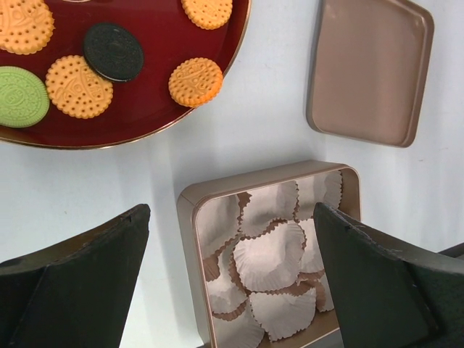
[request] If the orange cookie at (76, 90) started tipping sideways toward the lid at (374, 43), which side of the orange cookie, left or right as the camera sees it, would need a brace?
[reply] right
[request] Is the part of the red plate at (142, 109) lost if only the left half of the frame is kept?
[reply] no
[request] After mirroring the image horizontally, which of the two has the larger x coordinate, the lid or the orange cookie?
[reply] the orange cookie
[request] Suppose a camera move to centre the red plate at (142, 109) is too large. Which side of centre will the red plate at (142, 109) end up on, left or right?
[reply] right
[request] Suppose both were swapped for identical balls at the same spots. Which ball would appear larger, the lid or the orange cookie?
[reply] the orange cookie
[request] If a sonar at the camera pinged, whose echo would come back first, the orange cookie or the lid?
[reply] the orange cookie
